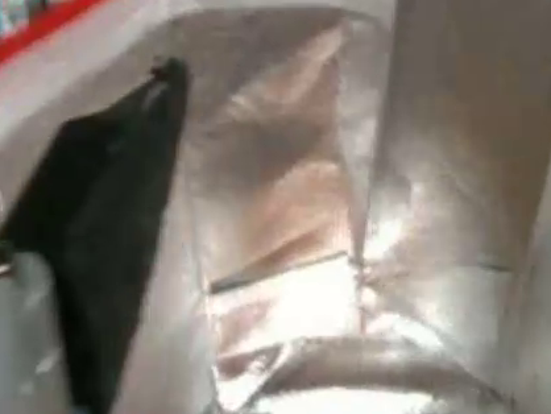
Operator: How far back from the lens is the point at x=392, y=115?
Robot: Measured from the camera, the point at x=392, y=115 is 31.2 cm away.
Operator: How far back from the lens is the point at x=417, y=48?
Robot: Measured from the camera, the point at x=417, y=48 is 28.9 cm away.
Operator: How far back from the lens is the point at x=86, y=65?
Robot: Measured from the camera, the point at x=86, y=65 is 24.3 cm away.
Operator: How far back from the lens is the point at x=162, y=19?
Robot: Measured from the camera, the point at x=162, y=19 is 25.6 cm away.
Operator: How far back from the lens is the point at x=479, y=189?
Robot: Measured from the camera, the point at x=479, y=189 is 33.8 cm away.
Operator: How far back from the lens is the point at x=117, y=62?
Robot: Measured from the camera, the point at x=117, y=62 is 25.2 cm away.
